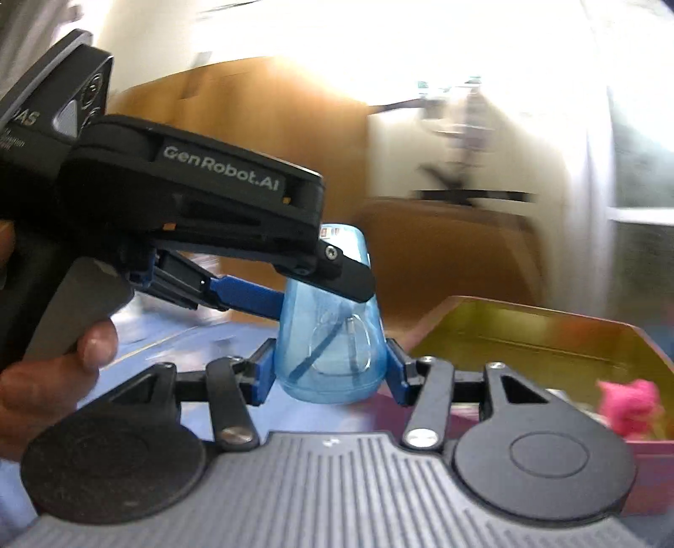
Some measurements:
* **the surface at [457, 315] depth (from camera) (cm):** 47.2
* **direct distance the surface at [187, 477]–the surface at [521, 101] (cm):** 73.6
* **the surface at [210, 32] distance from the surface at [527, 213] (cm):** 89.4
* **nearer the camera, the surface at [521, 101] or the surface at [187, 477]:** surface at [187, 477]
* **the surface at [497, 281] depth (cm):** 49.7
* **depth of the surface at [527, 213] (cm):** 53.5
